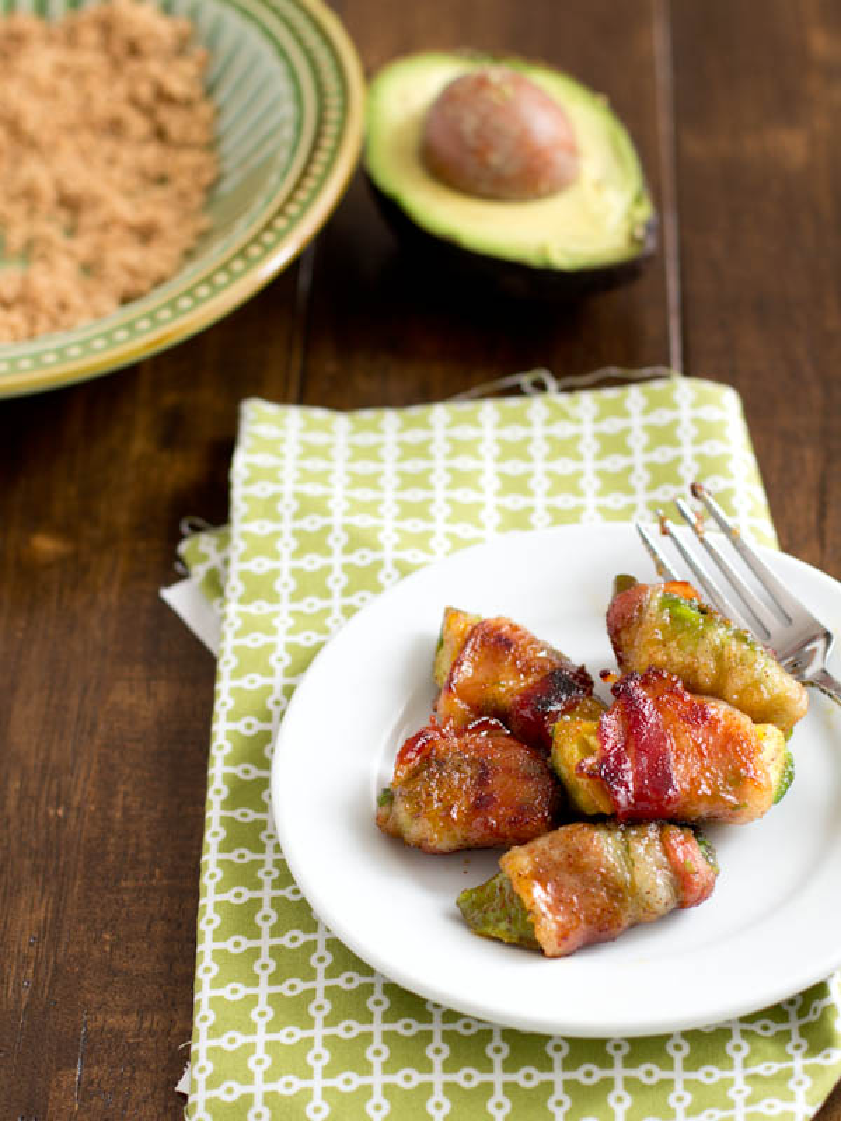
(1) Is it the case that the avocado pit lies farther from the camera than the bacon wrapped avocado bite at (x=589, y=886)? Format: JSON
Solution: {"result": true}
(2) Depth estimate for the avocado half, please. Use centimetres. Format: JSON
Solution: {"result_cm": 65.1}
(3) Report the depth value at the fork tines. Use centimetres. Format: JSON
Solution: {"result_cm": 54.2}
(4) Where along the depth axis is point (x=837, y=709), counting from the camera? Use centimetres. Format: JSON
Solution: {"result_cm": 52.3}
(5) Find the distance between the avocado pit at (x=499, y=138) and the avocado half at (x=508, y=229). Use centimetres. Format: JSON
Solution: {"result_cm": 3.0}
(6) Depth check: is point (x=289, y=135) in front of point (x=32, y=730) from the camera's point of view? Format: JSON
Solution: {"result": false}
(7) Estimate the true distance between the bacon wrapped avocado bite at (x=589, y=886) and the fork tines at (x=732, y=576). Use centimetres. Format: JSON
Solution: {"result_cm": 10.6}
